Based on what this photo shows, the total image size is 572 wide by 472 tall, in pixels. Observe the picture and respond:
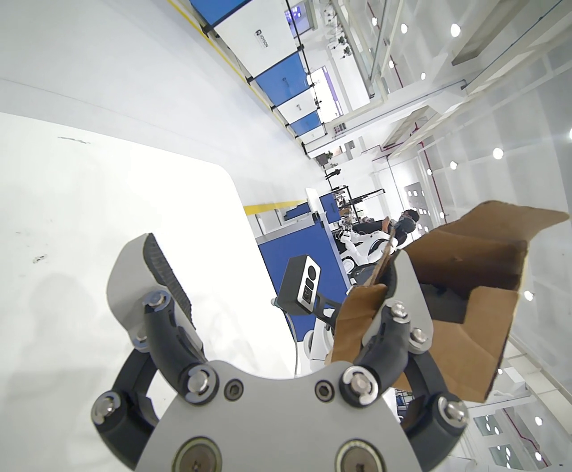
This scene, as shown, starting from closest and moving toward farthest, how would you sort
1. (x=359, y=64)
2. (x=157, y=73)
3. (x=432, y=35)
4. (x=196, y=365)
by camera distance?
(x=196, y=365) → (x=157, y=73) → (x=432, y=35) → (x=359, y=64)

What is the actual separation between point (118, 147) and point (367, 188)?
688.7cm

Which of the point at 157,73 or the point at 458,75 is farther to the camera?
the point at 458,75

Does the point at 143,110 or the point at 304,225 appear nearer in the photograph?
the point at 304,225

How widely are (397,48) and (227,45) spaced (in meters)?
5.03

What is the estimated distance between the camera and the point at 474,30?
10.276ft

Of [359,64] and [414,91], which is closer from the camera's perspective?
[414,91]

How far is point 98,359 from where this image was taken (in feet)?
0.64

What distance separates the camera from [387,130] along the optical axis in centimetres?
615.9

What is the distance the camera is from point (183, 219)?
0.36 meters

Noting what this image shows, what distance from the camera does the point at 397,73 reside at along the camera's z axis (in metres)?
5.66

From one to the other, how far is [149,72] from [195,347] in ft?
6.83

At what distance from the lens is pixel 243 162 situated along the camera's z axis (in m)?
2.55

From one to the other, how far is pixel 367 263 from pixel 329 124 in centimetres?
483.0

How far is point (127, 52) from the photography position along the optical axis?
1309 millimetres

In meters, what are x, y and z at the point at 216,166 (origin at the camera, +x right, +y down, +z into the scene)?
(-0.152, -0.184, 0.515)

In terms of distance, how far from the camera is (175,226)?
1.119 feet

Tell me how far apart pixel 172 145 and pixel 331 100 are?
5.75m

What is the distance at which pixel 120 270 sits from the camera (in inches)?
3.46

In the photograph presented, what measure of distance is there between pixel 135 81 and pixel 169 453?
1.89 meters

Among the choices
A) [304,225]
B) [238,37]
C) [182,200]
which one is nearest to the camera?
[182,200]

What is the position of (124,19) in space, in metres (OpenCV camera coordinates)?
(-1.100, -1.584, 1.351)

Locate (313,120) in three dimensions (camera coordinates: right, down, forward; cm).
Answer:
(90.2, -317.9, 552.7)
